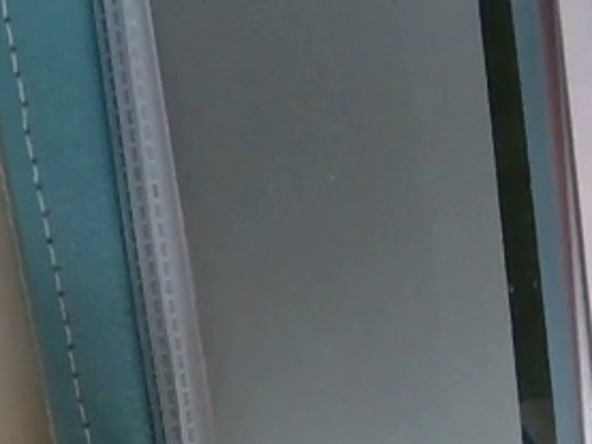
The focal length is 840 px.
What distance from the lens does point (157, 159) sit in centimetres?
9.1

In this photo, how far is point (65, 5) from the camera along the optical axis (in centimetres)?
9.0

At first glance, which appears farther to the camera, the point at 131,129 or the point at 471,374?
the point at 471,374

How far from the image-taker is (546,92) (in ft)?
0.405

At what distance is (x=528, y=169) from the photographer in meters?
0.122

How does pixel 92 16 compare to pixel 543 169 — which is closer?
pixel 92 16

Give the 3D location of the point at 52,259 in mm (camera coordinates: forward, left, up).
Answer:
(89, 27, -4)

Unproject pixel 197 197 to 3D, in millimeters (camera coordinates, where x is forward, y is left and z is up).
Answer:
(94, 11, 3)

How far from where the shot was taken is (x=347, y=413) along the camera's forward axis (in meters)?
0.104

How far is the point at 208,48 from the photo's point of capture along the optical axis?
9.4cm

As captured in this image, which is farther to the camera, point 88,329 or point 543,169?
point 543,169

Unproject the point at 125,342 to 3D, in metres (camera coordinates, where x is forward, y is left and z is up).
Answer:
(0.092, 0.019, -0.014)

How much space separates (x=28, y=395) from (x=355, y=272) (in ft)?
0.138

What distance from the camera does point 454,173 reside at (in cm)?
11.4

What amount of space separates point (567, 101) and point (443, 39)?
0.072ft

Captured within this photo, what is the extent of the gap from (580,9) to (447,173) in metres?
0.031

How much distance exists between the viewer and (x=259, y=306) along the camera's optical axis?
98mm

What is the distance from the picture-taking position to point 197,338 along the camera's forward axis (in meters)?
0.093

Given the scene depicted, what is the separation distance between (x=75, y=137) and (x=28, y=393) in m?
0.030

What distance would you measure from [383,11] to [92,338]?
54 millimetres

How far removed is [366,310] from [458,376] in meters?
0.018
